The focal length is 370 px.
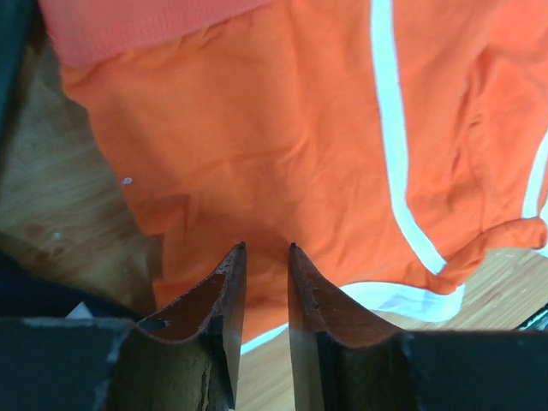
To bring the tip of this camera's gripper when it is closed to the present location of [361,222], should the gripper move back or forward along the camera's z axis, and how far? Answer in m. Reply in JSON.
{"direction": "forward", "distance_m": 0.021}

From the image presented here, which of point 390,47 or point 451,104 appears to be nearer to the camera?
point 390,47

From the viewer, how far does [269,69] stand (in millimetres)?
128

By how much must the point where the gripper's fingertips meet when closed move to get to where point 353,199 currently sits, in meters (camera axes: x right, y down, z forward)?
(0.038, -0.021, 0.015)

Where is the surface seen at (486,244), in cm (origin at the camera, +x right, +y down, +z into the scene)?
(12.1, 2.2, 21.1)

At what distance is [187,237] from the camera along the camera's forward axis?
5.61 inches

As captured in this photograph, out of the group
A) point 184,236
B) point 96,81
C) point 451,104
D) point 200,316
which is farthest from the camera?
point 451,104

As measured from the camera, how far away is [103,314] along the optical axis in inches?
5.61

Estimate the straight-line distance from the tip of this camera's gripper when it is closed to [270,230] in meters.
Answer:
0.01

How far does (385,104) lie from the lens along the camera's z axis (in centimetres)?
15.3

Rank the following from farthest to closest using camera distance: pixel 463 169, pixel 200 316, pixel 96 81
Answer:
pixel 463 169, pixel 96 81, pixel 200 316

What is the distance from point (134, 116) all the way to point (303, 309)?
7.8 cm

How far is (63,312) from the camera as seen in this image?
0.13m

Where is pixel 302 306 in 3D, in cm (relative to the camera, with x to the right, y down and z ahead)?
(0.7, 2.4, 8.8)

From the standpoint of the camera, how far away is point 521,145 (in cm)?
19.6

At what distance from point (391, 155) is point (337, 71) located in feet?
0.15

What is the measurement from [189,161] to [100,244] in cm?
4.9

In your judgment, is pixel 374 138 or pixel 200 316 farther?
pixel 374 138

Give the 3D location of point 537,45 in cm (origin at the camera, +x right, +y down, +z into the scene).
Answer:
(12.5, -7.6, 17.6)

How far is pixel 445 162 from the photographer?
180 millimetres

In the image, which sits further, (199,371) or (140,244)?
(140,244)

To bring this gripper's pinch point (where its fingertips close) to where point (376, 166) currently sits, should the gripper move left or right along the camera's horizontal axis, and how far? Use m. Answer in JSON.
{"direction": "right", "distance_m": 0.048}

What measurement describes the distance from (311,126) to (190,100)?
48mm

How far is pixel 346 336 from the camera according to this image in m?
0.07

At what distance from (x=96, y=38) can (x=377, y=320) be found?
4.08 inches

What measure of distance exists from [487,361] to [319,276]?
76mm

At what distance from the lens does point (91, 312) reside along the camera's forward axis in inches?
5.40
